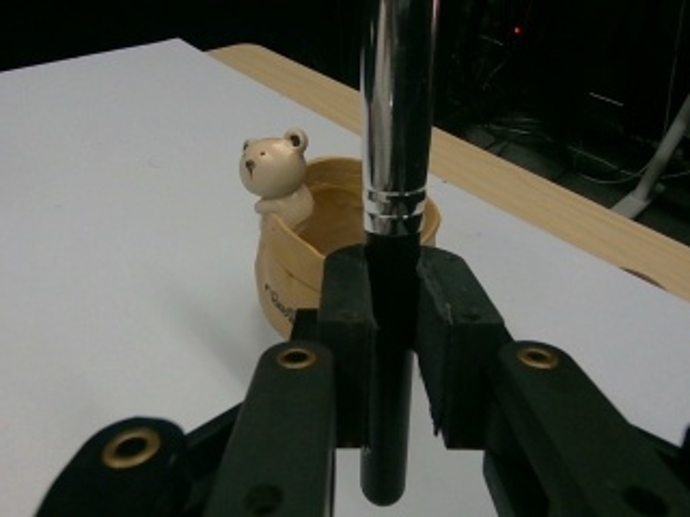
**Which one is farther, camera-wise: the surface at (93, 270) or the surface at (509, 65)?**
That would be the surface at (509, 65).

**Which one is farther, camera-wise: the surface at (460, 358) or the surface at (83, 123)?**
That would be the surface at (83, 123).

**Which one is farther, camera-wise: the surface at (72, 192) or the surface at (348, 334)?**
That would be the surface at (72, 192).

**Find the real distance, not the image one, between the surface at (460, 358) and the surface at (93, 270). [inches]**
approx 10.1 in

